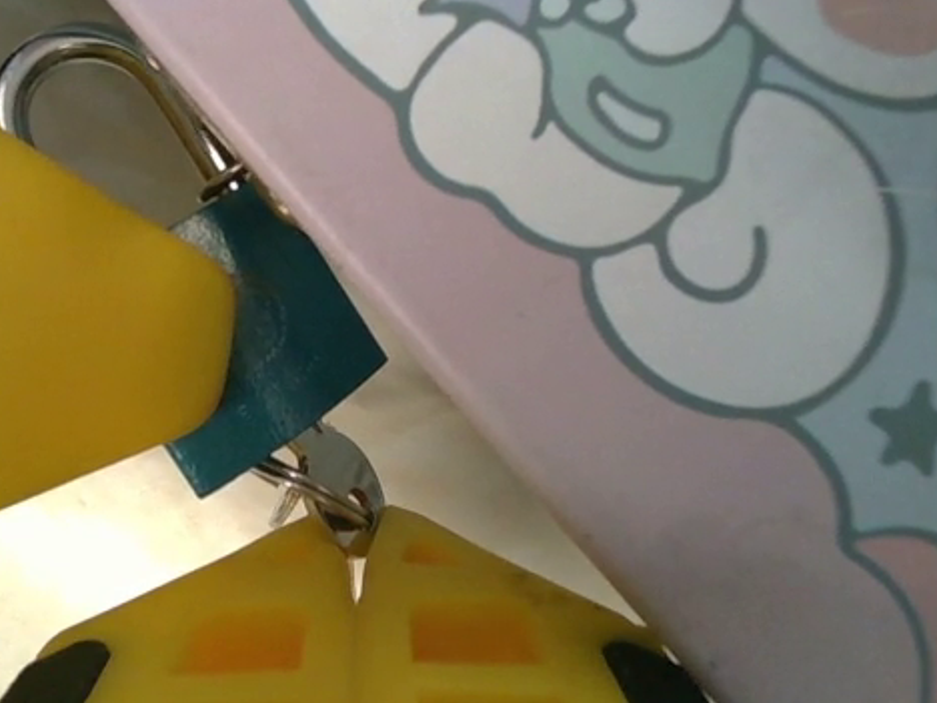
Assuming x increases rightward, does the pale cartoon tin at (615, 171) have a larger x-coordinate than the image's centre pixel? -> yes
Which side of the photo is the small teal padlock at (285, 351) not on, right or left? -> right
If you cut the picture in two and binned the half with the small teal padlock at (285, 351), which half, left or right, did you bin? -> left
